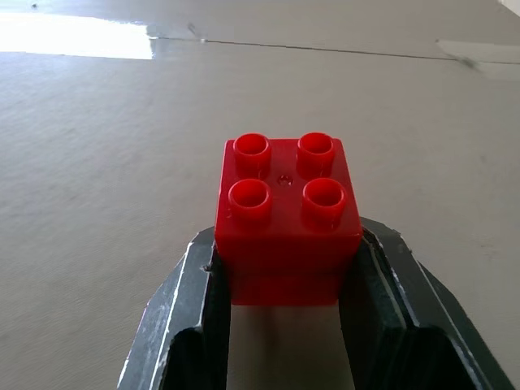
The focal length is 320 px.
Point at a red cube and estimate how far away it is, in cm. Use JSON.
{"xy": [288, 225], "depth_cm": 6.8}
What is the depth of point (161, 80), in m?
0.177
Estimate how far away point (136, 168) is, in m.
0.130
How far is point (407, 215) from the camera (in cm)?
11.8
